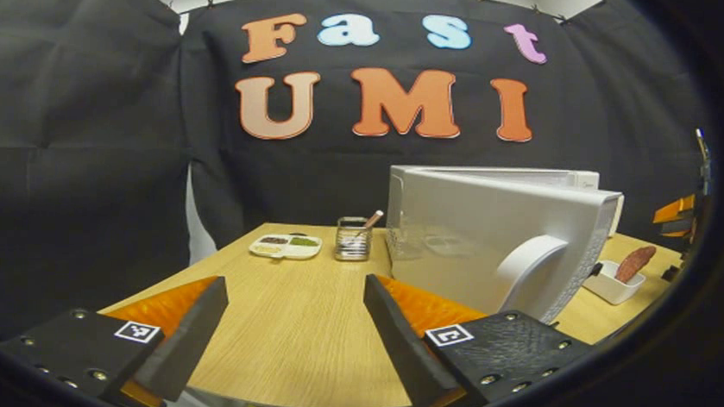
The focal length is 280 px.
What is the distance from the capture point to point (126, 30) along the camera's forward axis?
504mm

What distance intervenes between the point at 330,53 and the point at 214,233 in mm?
979

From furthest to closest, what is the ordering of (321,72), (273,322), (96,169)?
(321,72) → (96,169) → (273,322)

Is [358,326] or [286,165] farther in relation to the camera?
[286,165]

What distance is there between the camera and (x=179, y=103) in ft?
2.942

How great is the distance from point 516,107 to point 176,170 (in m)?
1.367

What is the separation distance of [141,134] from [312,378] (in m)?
0.974

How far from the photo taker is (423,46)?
87.9cm

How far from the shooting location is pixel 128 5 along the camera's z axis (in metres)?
0.460

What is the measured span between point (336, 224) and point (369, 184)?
21.2 centimetres

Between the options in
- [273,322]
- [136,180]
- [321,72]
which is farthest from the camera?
[321,72]

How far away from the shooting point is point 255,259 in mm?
619

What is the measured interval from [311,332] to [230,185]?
909 mm

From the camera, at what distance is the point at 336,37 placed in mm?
870

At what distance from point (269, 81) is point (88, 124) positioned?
681mm

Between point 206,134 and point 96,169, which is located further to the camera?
point 206,134

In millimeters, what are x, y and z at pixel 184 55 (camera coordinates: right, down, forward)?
(-743, -739, 855)

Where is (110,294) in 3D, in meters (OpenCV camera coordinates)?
(-0.757, 0.375, 0.563)

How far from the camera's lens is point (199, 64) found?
34.76 inches

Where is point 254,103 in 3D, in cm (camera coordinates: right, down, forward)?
(-40.0, -43.8, 92.9)

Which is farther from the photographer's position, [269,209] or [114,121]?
[269,209]

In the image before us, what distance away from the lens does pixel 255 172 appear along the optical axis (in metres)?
1.000

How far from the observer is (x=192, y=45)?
0.855 metres
